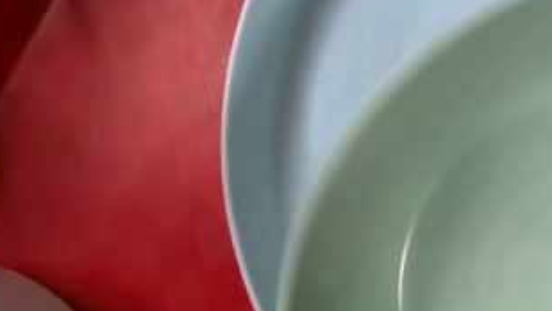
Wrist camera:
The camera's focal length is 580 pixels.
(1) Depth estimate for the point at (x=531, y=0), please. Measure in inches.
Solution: 4.4 inches
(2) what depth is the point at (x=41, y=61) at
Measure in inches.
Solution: 6.8 inches
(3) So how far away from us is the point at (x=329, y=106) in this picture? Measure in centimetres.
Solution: 14.5 centimetres
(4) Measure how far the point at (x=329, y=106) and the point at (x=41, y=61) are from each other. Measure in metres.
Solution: 0.088 metres
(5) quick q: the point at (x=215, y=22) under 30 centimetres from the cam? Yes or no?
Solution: yes
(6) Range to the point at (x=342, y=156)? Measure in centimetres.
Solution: 12.1 centimetres
